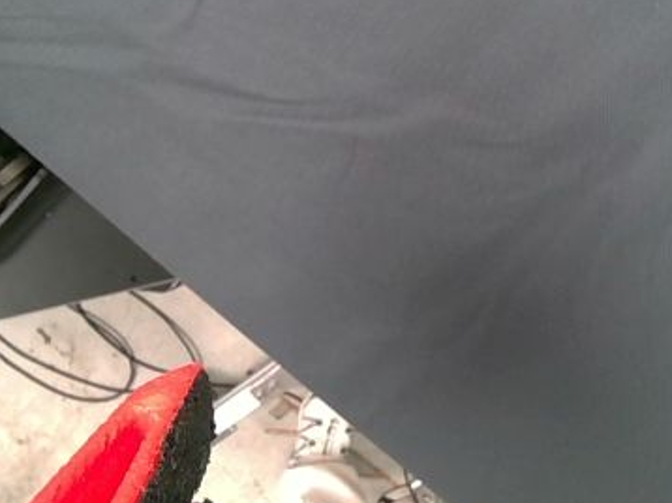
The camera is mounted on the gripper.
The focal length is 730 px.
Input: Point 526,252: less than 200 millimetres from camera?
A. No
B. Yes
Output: A.
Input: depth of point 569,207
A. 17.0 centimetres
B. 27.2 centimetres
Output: B.
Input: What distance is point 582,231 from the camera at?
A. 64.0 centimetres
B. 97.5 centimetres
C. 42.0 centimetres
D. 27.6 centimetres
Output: D.
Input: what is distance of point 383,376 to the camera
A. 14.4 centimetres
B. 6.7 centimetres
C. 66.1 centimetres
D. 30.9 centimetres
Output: D.
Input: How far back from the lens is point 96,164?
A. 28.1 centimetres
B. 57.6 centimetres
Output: A.
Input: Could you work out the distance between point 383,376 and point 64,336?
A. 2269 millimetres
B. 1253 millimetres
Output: B.
